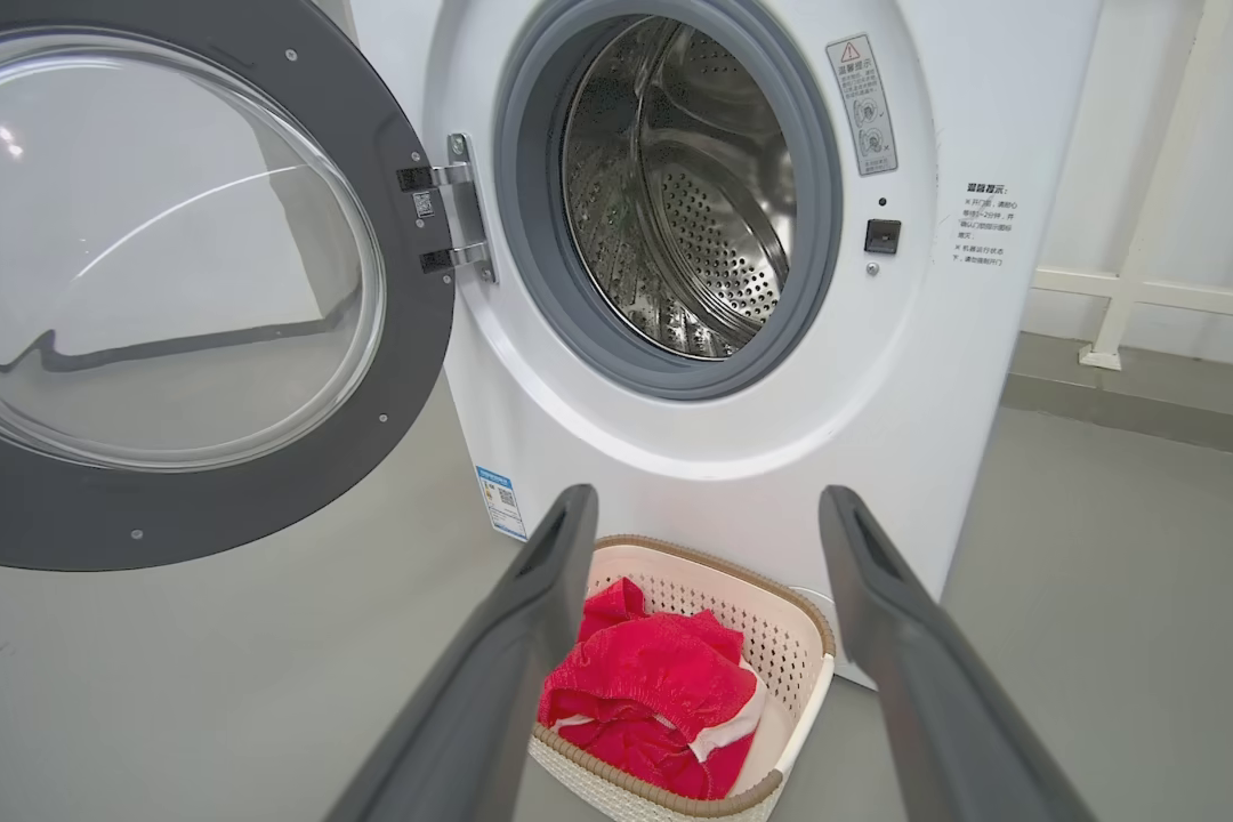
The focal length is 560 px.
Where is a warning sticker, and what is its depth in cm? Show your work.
Pixel: (861, 102)
Opposite edges: (847, 39), (882, 172)
Span in the image = √((882 - 847)² + (172 - 39)²) = 138 px
Physical span ≈ 8.4 cm
Depth = focal length · physical span / span in the image = 560 · 8.4 / 138 = 34.1 cm
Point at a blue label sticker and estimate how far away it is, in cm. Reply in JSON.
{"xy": [499, 501], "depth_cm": 79.2}
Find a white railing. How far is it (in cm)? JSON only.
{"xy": [1217, 297], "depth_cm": 101.6}
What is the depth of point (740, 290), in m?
0.904
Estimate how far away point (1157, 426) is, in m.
1.033
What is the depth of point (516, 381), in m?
0.639
